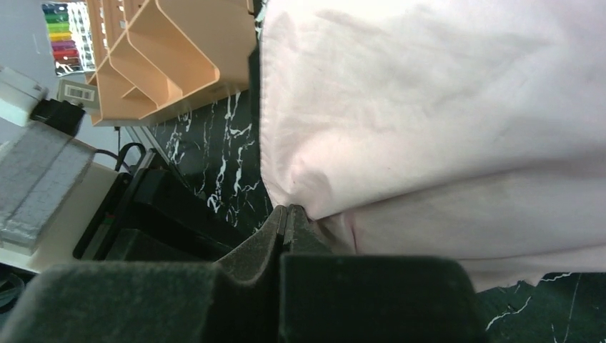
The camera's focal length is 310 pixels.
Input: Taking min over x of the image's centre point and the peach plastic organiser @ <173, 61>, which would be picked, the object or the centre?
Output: the object
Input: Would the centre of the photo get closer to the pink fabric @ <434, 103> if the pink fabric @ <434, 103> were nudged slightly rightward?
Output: no
